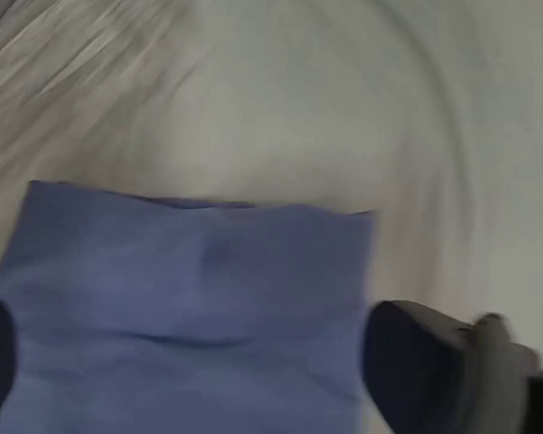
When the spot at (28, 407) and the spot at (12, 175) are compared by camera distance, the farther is the spot at (12, 175).
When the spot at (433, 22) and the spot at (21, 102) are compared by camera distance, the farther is the spot at (433, 22).
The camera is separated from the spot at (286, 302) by 23.2 centimeters.
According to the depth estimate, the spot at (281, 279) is 23.5 centimeters from the camera.
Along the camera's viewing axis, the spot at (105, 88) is 25.4 centimeters out.
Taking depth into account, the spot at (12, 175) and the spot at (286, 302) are 23.3 centimeters apart.
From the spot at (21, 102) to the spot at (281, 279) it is 26.9 centimeters.
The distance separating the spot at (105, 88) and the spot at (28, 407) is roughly 26.8 centimeters.
